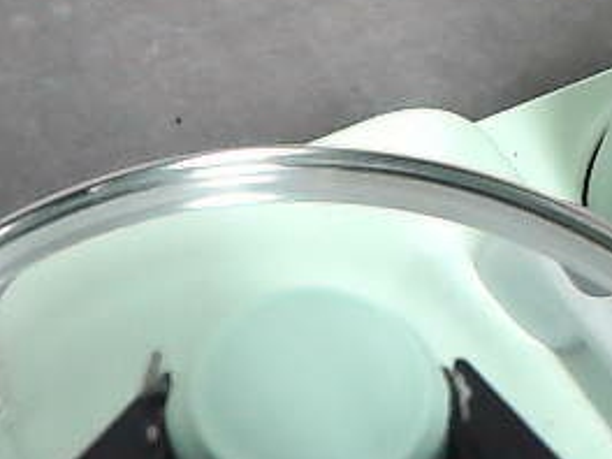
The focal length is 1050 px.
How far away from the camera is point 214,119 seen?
1.430ft

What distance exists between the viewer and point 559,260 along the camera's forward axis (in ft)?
0.60

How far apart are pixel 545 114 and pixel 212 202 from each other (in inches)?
8.70

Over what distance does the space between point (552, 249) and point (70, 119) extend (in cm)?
29.0

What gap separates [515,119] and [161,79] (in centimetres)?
15.6

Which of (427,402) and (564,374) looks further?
(564,374)

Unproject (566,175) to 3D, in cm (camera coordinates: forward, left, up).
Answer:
(36.2, -9.0, 1.9)

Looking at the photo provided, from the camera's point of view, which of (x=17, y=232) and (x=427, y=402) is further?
(x=17, y=232)

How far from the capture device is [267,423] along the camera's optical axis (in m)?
0.10

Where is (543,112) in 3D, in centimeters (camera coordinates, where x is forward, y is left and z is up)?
(37.5, -8.5, 4.2)

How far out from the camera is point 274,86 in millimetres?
447

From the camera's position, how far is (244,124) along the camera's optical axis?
435mm

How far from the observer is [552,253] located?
0.18 m

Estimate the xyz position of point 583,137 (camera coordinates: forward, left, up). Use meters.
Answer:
(0.371, -0.098, 0.033)

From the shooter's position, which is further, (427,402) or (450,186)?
(450,186)

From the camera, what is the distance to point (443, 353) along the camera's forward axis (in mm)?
189

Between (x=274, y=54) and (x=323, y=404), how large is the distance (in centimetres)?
36.4

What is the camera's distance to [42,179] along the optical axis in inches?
16.33

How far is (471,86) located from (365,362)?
1.176 ft

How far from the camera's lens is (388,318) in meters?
0.11
